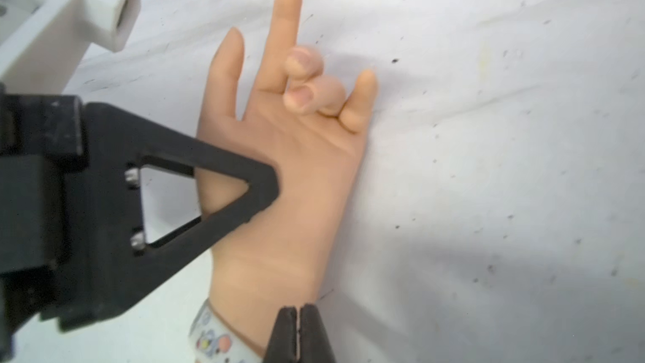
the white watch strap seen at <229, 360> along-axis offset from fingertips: 0.005 m.
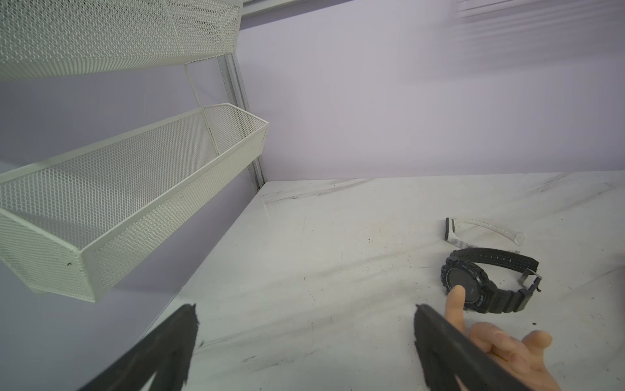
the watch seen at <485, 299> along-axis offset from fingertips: 0.106 m.
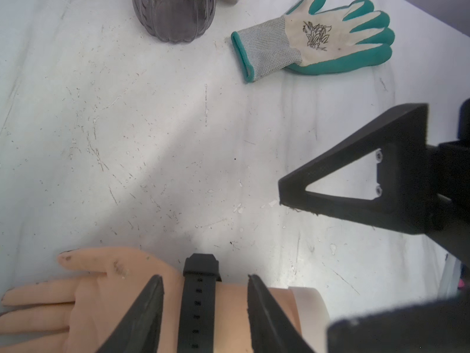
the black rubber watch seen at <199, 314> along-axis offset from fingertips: 0.014 m.
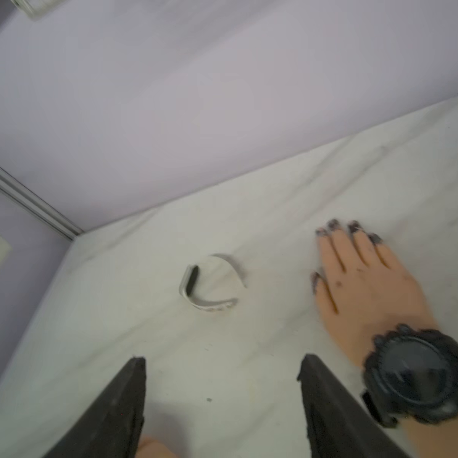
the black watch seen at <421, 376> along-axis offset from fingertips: 0.043 m.
